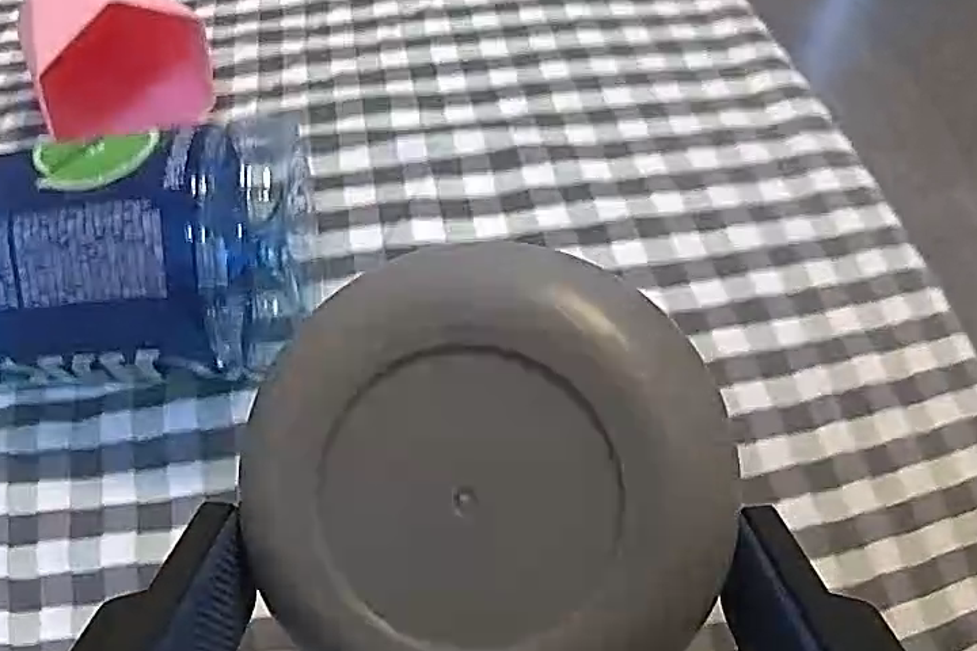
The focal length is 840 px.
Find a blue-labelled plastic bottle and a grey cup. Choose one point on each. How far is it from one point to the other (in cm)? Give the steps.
Blue-labelled plastic bottle: pixel (111, 258), depth ~ 18.5 cm
Grey cup: pixel (491, 488), depth ~ 9.8 cm
Difference in the image plane ~ 9.6 cm
Depth difference = 18.5 - 9.8 = 8.7 cm
Distance = sqrt(difference in the image plane**2 + depth difference**2) = sqrt(9.6**2 + 8.7**2) = 13.0 cm
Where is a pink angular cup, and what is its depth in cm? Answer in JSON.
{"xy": [118, 61], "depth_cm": 25.0}
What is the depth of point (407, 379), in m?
0.102
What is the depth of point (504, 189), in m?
0.278
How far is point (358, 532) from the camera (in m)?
0.098
